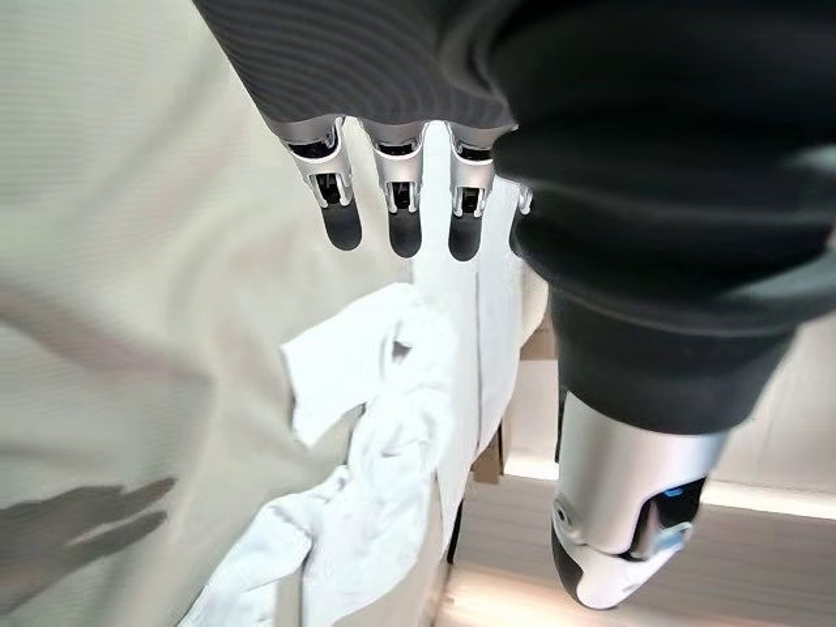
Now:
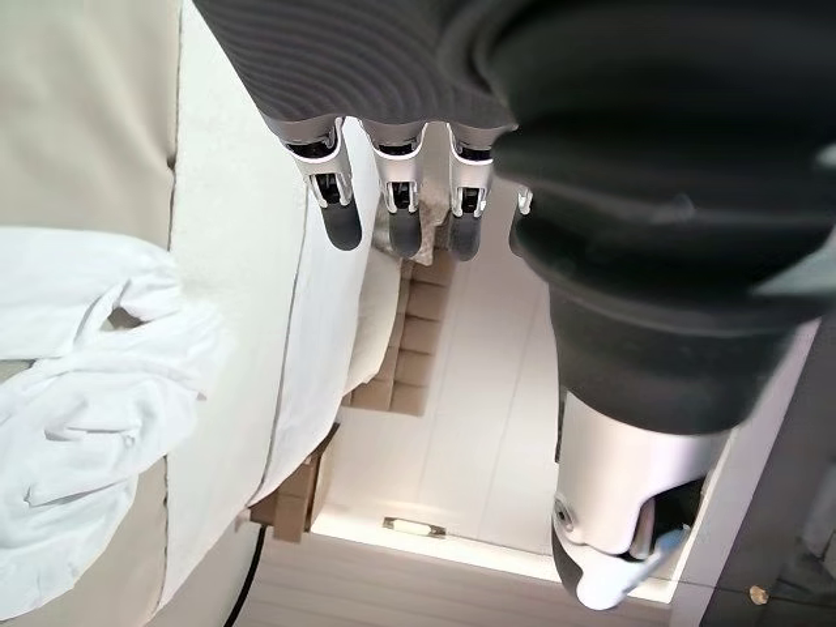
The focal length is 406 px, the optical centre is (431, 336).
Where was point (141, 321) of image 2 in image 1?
[408, 348]
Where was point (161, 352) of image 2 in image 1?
[425, 368]
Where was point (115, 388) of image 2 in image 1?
[409, 407]
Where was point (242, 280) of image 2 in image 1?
[451, 284]
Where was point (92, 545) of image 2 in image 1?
[416, 526]
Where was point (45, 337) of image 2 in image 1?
[369, 383]
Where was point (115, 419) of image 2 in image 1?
[414, 431]
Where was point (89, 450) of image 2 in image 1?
[406, 458]
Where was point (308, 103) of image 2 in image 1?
on the gripper
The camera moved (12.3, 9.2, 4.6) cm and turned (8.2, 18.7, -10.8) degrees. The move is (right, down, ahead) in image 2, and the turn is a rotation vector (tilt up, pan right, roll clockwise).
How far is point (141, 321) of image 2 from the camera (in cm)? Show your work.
Match in image 1: (408, 348)
Lens distortion: small
Corrected for the turn = (408, 348) rotated by (-8.2, -18.7, 10.8) degrees = (259, 392)
Parallax in x = 259 - 141 = 118 px
Pixels from centre = 259 - 431 = -172 px
Depth = (focal length * move right - pixels from centre * move ahead) / parallax = (406 * 12.3 - (-172) * 4.6) / 118 = (4993.8 - (-791.2)) / 118 = 5785 / 118 = 49.0 cm
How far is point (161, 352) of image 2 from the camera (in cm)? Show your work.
Match in image 1: (425, 368)
Lens distortion: small
Corrected for the turn = (425, 368) rotated by (-8.2, -18.7, 10.8) degrees = (273, 417)
Parallax in x = 273 - 161 = 112 px
Pixels from centre = 273 - 431 = -158 px
Depth = (focal length * move right - pixels from centre * move ahead) / parallax = (406 * 12.3 - (-158) * 4.6) / 112 = (4993.8 - (-726.8)) / 112 = 5720.6 / 112 = 51.1 cm
